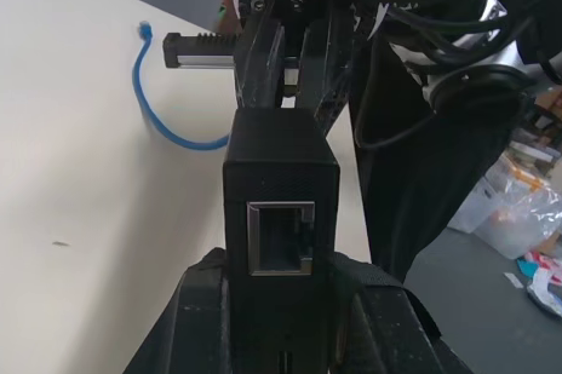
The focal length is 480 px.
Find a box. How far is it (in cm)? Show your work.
Position in the image: (284, 239)
Endpoints: (228, 264), (330, 264)
Span in the image = 330 - 228 = 102 px
Real span ≈ 1.8 cm
Distance from the camera = focal length × real span / span in the image = 480 × 1.8 / 102 = 8.5 cm
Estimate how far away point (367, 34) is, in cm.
19.1
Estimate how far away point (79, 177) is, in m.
0.254
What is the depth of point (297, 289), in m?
0.088
